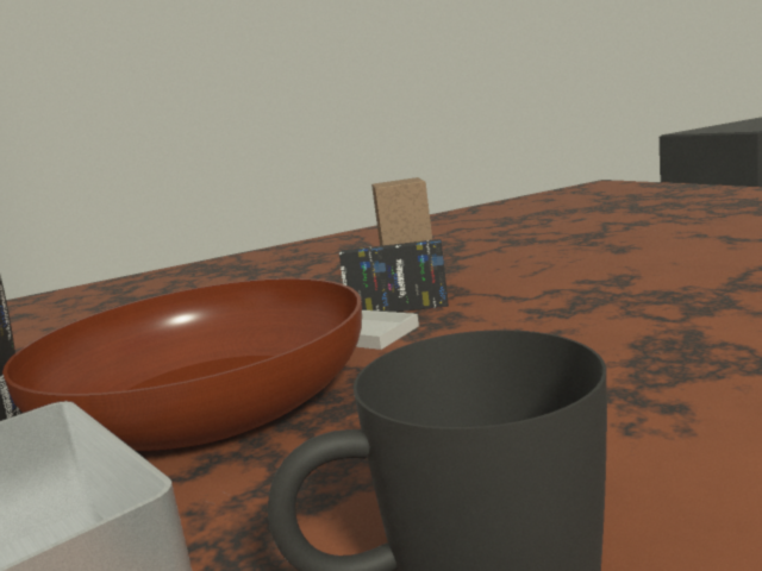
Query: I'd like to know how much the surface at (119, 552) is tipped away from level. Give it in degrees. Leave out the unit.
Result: 90
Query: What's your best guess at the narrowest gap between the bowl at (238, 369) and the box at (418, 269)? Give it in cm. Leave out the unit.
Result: 8
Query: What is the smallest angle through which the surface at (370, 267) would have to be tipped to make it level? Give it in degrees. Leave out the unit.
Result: 90
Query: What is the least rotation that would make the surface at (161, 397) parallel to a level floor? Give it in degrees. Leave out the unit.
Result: 87
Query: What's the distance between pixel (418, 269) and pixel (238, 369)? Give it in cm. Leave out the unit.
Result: 29
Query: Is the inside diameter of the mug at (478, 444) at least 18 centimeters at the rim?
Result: No.
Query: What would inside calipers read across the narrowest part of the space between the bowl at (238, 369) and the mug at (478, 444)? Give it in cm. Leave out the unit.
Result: 11
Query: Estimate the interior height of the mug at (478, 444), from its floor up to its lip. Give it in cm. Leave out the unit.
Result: 8
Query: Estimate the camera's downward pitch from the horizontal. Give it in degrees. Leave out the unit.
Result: 14
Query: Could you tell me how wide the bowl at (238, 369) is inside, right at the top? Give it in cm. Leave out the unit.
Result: 23
